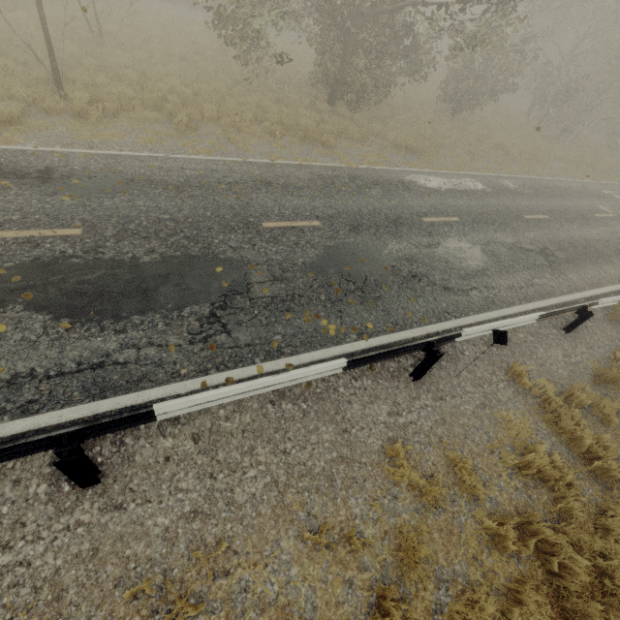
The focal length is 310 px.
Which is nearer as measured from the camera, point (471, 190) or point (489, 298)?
point (489, 298)

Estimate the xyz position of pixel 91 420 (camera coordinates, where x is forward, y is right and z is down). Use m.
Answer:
(3.18, -2.24, 1.14)

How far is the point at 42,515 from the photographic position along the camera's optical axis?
334 cm

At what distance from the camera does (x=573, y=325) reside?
760 centimetres

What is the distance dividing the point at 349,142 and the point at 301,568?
14.1 metres

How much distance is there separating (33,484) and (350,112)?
56.1 feet

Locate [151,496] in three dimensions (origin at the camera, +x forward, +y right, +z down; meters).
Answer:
(3.67, -1.87, 2.21)

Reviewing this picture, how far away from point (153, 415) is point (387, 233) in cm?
706

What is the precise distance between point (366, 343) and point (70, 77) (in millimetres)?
13290

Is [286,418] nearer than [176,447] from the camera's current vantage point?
No

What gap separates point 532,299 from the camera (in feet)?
26.6

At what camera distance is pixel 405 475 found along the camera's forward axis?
410 centimetres

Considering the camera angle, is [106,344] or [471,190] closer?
[106,344]

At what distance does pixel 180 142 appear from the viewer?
9789 mm

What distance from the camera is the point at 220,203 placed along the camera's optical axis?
754cm

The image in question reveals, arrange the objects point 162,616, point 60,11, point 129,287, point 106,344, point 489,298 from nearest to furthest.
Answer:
point 162,616 < point 106,344 < point 129,287 < point 489,298 < point 60,11

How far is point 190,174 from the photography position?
820cm

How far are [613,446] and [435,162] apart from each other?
1283cm

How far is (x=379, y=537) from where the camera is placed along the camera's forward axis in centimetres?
393

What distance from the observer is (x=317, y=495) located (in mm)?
4074

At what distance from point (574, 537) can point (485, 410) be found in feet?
6.35

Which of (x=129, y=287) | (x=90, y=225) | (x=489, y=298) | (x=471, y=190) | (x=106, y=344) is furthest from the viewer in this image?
(x=471, y=190)
